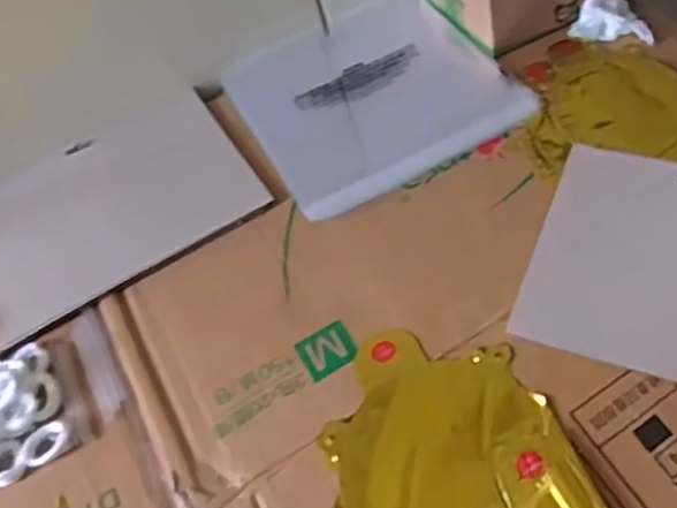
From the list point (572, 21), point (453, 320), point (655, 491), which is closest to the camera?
point (655, 491)

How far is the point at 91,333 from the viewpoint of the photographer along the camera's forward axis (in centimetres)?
56.4

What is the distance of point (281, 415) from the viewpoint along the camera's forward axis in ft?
1.61

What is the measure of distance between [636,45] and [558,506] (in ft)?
1.33

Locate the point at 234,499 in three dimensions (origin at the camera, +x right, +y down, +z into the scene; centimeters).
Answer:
(-5.3, 13.7, 46.8)

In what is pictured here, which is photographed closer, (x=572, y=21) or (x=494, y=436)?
(x=494, y=436)

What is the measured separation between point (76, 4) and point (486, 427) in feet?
1.69

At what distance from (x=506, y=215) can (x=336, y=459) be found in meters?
0.20

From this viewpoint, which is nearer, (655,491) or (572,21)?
(655,491)

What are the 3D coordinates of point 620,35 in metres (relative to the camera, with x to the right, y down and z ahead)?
(0.252, -0.195, 0.629)

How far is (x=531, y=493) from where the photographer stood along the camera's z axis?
41.8 cm

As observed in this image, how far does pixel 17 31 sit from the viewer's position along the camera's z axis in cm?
69.1

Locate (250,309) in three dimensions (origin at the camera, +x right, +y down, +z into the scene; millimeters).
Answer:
(-53, 35, 543)

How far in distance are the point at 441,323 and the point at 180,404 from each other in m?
0.17

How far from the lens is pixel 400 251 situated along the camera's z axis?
54.2 cm

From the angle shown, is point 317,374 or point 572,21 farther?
point 572,21

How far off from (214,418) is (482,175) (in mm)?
251

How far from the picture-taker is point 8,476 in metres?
0.51

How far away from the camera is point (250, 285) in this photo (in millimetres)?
555

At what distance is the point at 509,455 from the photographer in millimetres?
434

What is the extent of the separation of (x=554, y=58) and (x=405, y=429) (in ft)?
1.15

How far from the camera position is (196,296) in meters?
0.56

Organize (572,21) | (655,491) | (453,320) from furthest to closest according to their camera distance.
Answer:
(572,21) → (453,320) → (655,491)
